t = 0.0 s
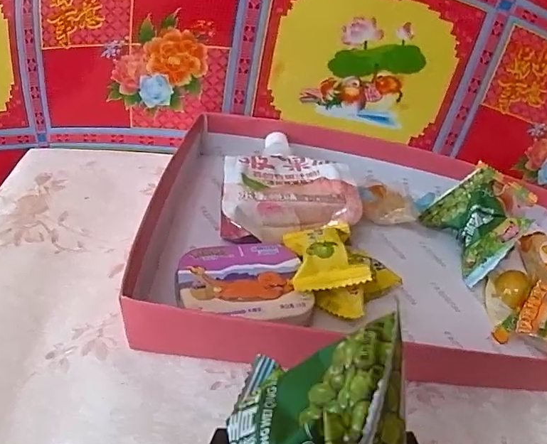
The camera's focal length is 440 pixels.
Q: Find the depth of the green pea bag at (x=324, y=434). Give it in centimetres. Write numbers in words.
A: nine centimetres
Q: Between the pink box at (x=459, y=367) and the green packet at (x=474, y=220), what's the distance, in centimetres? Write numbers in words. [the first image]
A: ten centimetres
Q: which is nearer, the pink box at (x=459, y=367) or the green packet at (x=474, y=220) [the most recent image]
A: the pink box
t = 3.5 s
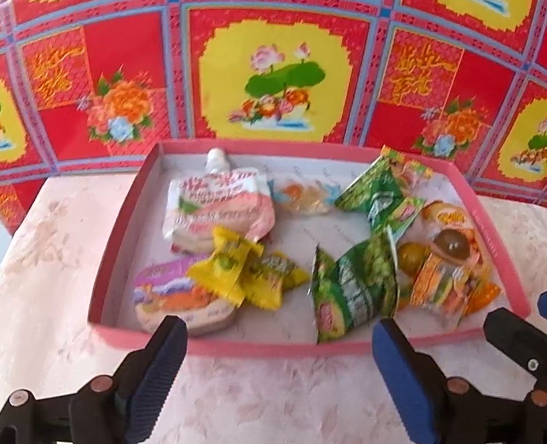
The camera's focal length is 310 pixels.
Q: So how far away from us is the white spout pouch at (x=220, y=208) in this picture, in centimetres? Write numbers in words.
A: nineteen centimetres
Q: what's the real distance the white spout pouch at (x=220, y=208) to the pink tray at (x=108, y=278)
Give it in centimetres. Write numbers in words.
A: eight centimetres
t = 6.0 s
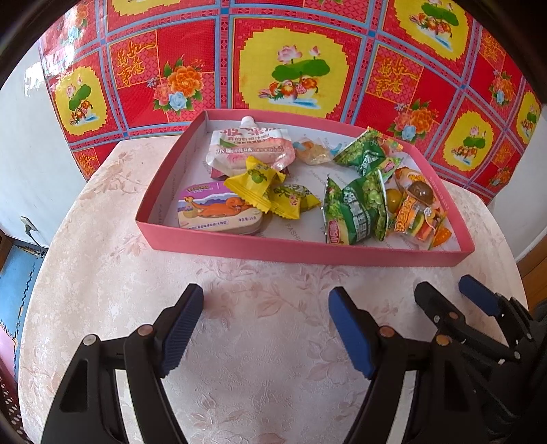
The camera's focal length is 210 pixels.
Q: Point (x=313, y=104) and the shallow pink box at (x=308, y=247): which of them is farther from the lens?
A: point (x=313, y=104)
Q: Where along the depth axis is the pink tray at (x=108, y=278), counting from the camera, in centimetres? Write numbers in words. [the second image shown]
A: sixteen centimetres
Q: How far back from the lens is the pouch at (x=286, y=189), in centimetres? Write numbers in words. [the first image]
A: twenty-two centimetres
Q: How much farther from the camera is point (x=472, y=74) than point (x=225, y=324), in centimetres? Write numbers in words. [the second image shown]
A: four centimetres
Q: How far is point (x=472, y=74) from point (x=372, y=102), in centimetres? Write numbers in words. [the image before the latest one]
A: nine centimetres
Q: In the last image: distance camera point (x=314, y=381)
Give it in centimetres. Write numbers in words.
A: nine centimetres
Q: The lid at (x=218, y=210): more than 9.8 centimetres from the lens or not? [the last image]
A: yes
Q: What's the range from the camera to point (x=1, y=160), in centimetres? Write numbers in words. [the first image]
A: thirty centimetres
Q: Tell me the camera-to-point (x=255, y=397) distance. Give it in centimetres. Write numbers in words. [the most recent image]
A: nine centimetres
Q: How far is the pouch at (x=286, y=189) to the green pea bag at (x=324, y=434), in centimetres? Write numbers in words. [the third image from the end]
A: fifteen centimetres
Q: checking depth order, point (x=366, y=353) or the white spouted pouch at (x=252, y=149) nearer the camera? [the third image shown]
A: point (x=366, y=353)
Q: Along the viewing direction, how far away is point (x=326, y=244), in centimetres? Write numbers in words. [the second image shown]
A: twenty-two centimetres
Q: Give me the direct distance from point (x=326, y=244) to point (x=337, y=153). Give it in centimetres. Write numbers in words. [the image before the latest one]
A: nine centimetres
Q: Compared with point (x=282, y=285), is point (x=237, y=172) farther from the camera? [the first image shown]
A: yes
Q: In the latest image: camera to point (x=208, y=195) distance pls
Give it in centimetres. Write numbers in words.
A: fourteen centimetres
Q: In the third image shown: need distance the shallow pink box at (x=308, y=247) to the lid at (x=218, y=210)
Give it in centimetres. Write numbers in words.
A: six centimetres
